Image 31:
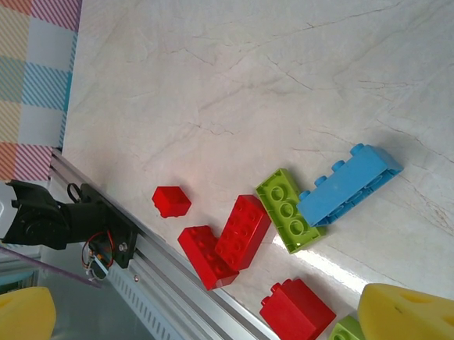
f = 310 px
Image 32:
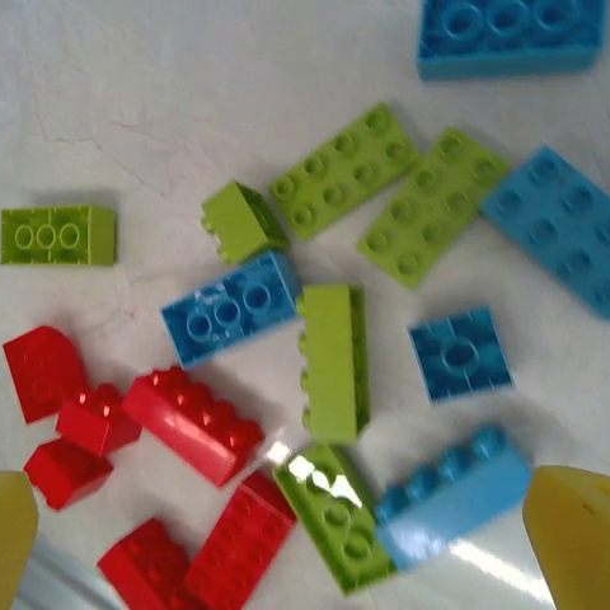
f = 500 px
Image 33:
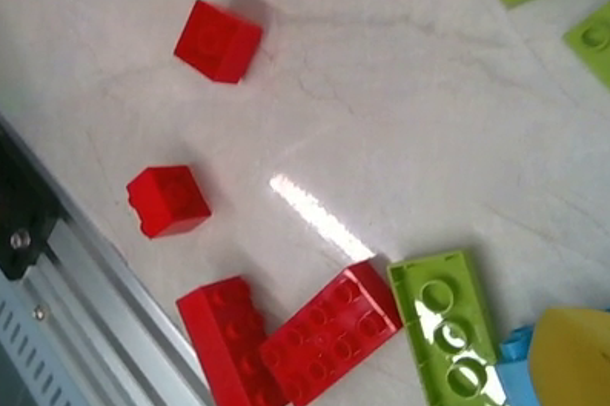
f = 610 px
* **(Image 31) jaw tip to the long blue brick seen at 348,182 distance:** 14.2 centimeters
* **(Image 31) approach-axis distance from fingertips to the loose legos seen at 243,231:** 15.7 centimeters
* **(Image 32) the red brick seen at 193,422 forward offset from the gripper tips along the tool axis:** 11.2 centimeters
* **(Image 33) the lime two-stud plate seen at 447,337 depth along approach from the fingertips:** 10.5 centimeters
